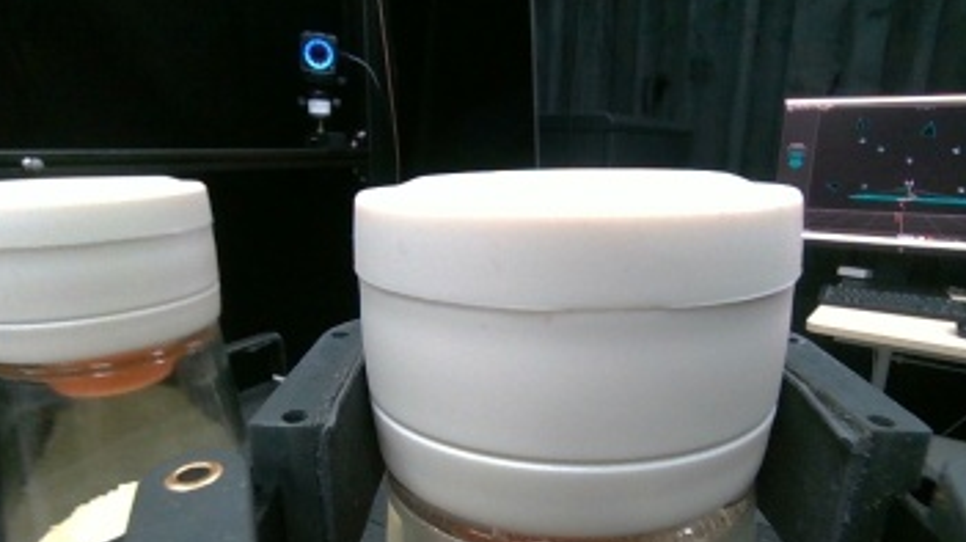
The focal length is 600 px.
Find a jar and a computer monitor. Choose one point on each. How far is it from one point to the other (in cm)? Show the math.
Jar: at (75, 257), depth: about 11.6 cm
Computer monitor: at (926, 171), depth: about 174.9 cm
Gap across the image: about 138.6 cm
Depth gap = 174.9 - 11.6 = 163.3 cm
Distance = sqrt(gap across the image^2 + depth gap^2) = sqrt(138.6^2 + 163.3^2) = 214.2 cm
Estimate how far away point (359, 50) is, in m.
1.130
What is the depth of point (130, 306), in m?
0.123
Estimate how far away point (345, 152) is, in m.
1.202
